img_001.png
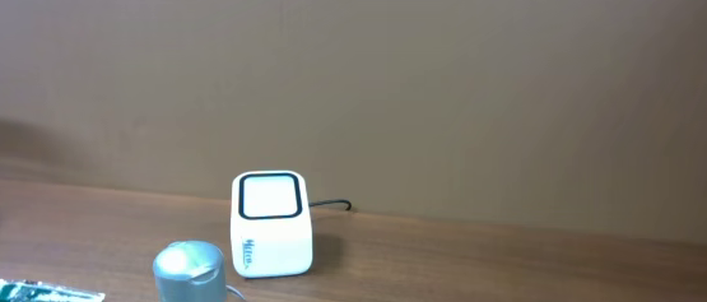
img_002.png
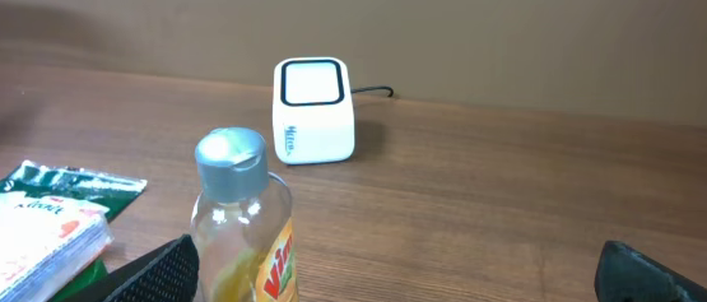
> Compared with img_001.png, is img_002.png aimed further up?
no
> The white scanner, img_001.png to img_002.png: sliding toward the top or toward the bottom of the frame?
toward the top
